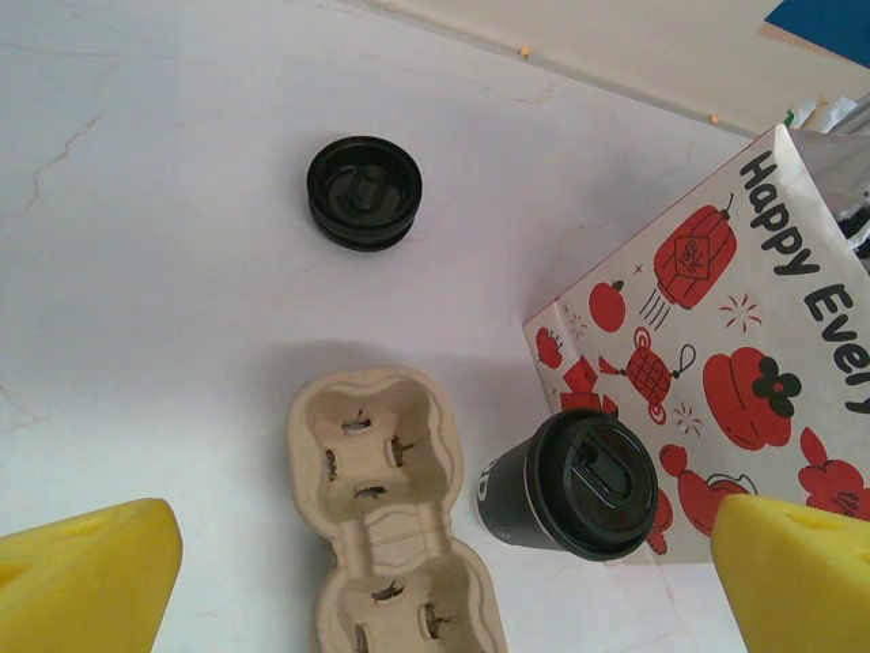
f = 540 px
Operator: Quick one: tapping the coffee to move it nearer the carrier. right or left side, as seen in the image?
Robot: right
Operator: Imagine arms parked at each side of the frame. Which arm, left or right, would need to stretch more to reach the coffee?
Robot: left
